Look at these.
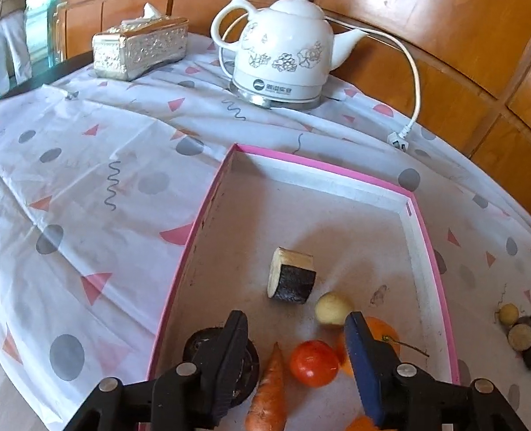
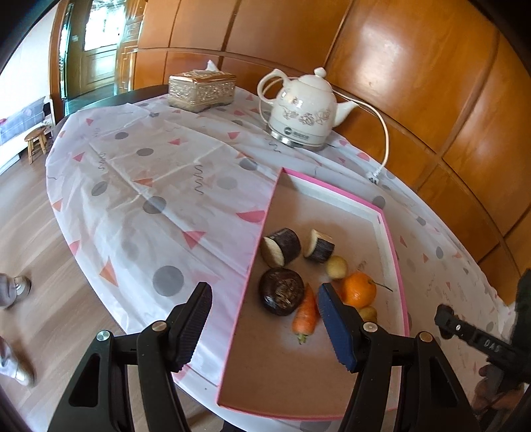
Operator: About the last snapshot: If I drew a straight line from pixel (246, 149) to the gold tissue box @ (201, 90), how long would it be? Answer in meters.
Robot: 0.24 m
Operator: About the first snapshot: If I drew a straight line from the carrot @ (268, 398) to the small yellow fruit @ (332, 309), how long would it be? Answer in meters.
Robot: 0.07 m
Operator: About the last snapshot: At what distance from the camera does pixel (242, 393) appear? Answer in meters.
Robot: 0.12 m
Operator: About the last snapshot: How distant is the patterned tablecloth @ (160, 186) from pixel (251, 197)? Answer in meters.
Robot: 0.13 m
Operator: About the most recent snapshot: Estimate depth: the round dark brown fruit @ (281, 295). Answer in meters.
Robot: 0.17 m
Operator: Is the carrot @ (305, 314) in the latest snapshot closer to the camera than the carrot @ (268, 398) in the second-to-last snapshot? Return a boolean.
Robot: false
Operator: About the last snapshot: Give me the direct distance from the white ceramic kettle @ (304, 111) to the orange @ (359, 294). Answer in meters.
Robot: 0.36 m
